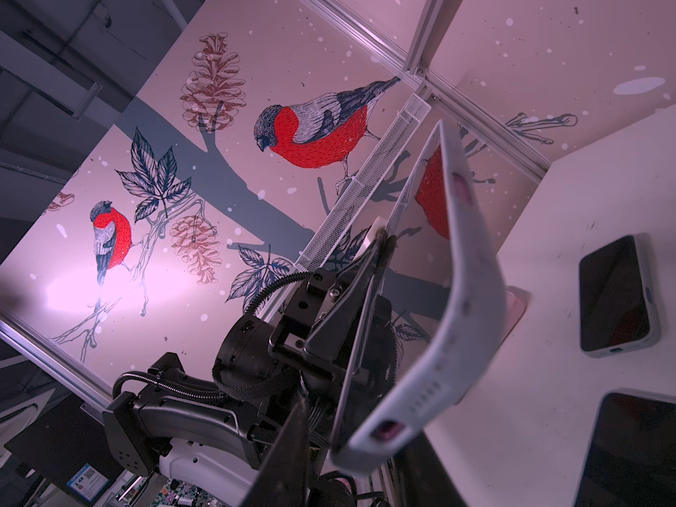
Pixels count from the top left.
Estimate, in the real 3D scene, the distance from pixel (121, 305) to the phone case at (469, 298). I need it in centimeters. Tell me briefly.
It comes to 88.2 cm.
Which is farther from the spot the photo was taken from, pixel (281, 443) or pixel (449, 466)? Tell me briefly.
The farther one is pixel (449, 466).
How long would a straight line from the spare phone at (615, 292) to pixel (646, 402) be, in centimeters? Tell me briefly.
I'd say 12.8 cm.
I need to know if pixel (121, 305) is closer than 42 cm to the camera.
No.
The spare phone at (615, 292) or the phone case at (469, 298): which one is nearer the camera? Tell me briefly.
The phone case, it seems.
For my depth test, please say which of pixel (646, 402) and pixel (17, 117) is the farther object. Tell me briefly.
I'd go with pixel (17, 117).
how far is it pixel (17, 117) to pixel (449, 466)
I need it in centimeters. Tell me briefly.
It comes to 347.8 cm.
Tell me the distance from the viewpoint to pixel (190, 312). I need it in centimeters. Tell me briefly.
Approximately 74.0 cm.
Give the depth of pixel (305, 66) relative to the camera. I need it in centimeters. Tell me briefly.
It's 76.0 cm away.
